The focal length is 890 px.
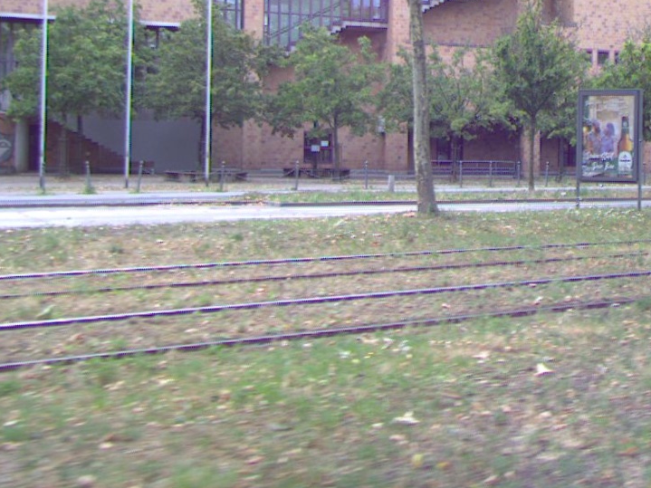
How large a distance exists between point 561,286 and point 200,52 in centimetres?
3095

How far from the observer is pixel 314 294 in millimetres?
8689

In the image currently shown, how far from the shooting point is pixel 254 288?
891 centimetres

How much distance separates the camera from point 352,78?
130 ft

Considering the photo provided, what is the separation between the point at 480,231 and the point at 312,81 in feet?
88.3

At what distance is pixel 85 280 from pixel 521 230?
7020mm

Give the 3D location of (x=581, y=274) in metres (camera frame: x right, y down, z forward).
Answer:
(2.81, 0.34, 9.59)

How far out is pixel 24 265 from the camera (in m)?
11.1

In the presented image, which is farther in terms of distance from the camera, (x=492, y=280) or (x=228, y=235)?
(x=228, y=235)

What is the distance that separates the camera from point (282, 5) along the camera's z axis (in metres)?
51.6

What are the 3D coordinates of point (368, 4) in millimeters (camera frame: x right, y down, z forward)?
(2488, -13596, 52333)

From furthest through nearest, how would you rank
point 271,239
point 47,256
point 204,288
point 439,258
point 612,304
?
point 271,239 > point 47,256 > point 439,258 > point 204,288 > point 612,304

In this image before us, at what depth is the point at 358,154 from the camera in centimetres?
5550

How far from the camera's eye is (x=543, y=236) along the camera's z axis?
1336 centimetres

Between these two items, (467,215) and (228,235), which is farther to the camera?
(467,215)

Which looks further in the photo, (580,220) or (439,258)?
(580,220)

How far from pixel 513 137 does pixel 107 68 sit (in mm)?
21296

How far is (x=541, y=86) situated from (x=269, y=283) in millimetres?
24361

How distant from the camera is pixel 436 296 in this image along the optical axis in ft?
27.1

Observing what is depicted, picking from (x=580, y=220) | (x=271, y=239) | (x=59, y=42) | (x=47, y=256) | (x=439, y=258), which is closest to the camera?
(x=439, y=258)

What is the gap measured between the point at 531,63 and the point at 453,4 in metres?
26.1

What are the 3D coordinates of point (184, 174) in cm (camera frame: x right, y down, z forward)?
(-562, -281, 3800)

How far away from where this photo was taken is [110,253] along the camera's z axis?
11.9 m
